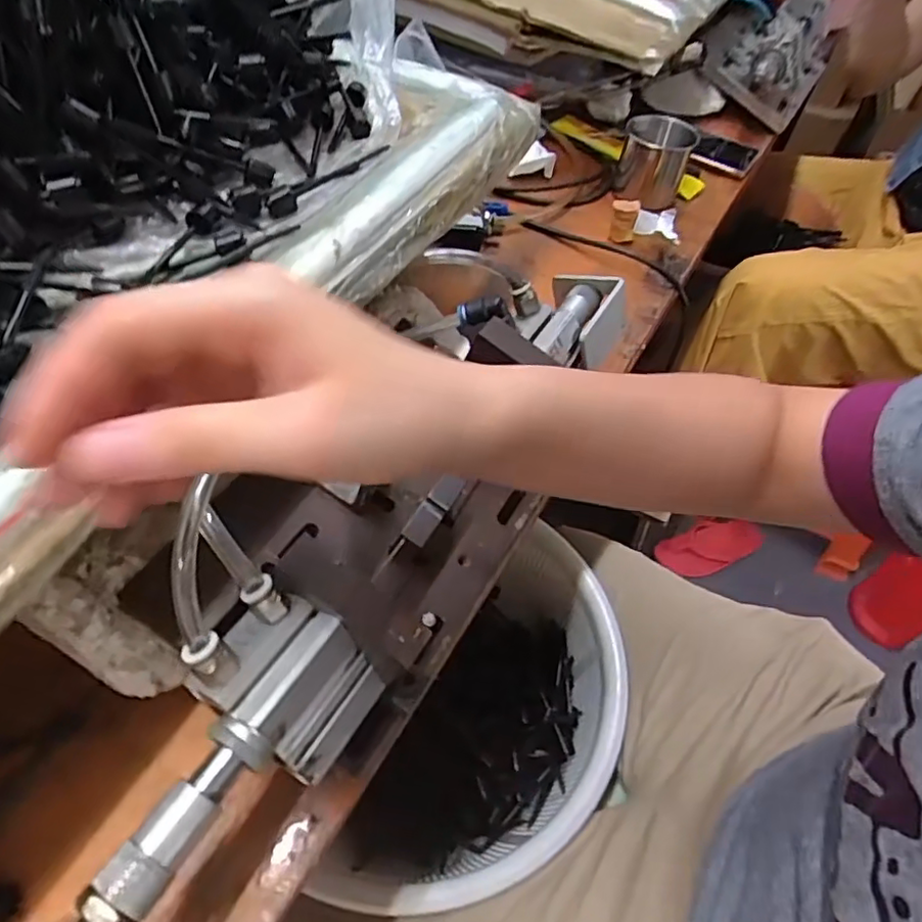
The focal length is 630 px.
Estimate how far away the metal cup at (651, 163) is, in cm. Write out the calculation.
Endpoints: (676, 117), (642, 208)
Actual span ≈ 10.3 cm
Span in the image = √((676 - 642)² + (208 - 117)²) = 97 px
Distance = focal length × actual span / span in the image = 630 × 10.3 / 97 = 66.9 cm
